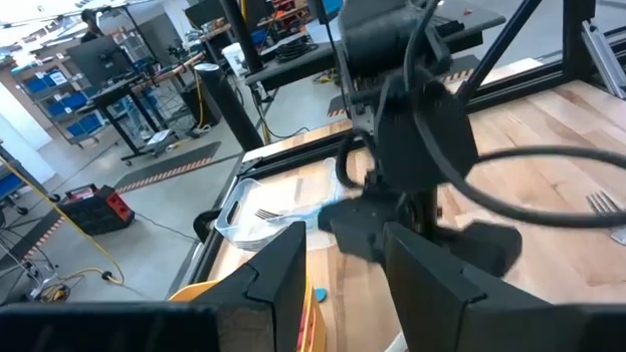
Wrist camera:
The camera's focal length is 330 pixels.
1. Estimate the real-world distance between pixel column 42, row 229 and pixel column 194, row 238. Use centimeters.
223.1
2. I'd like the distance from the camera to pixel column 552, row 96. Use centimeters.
58.9
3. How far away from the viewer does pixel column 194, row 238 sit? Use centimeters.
231.4
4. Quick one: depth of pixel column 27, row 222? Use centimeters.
357.2
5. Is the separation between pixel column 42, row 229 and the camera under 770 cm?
yes
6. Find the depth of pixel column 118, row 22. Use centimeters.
458.8
